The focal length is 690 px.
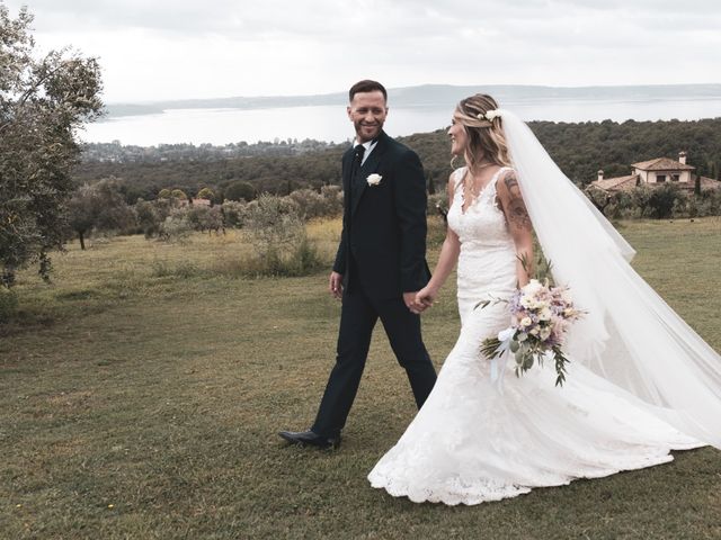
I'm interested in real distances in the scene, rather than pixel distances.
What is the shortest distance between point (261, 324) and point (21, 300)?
5403mm

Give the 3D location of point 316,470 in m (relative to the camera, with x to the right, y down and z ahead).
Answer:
(-0.30, 1.36, 4.66)

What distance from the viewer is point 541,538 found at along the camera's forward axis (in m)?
3.56

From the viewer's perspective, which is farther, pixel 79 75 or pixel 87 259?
pixel 87 259

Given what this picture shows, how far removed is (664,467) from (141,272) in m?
14.9

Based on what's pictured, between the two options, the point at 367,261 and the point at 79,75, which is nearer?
the point at 367,261

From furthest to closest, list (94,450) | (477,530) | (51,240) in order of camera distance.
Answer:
(51,240) > (94,450) > (477,530)

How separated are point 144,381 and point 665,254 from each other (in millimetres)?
14285

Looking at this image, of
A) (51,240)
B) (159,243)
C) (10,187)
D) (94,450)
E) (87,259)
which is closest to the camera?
(94,450)

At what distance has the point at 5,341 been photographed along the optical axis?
408 inches

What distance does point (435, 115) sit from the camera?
39.0 metres

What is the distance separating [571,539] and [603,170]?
2115 inches

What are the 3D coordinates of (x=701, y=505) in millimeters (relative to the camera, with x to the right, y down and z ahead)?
(1886, 1306, 3809)

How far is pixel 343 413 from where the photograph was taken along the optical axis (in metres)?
5.08

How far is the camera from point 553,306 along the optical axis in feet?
12.9

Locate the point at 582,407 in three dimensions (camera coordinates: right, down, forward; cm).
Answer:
(148, 92, 457)

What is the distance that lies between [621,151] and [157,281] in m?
52.6

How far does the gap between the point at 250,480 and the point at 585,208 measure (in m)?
2.83

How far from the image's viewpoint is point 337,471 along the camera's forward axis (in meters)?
4.60

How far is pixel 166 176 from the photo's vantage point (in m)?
67.2

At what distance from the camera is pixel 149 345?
9977mm

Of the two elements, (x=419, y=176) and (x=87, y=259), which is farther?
(x=87, y=259)

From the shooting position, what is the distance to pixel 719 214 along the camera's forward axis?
4194 centimetres
